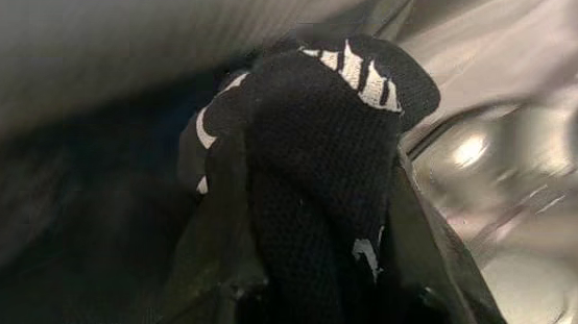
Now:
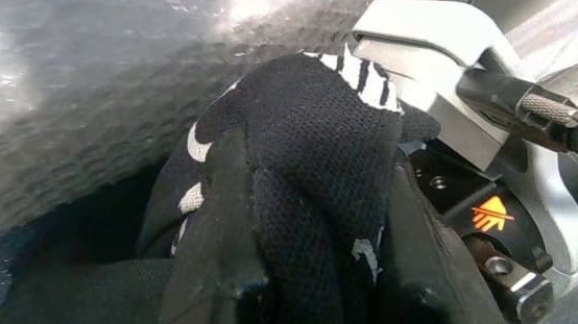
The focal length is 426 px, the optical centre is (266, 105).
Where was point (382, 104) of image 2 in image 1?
on the gripper
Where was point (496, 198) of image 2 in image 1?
hidden
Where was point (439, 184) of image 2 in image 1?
hidden
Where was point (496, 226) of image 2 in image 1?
hidden
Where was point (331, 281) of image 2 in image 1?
on the gripper
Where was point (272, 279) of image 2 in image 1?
on the gripper
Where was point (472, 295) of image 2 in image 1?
on the gripper
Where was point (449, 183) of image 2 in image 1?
hidden
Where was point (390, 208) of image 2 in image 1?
on the gripper
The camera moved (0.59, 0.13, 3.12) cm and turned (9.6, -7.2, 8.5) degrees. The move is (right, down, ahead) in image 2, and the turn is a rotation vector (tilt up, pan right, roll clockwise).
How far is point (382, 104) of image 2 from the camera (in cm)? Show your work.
Match in image 1: it moves with the camera, so can't triangulate
Depth by eye ~ 7.2 cm
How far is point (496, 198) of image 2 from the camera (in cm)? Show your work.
Match in image 1: hidden, so can't triangulate
Depth by eye ~ 12.1 cm
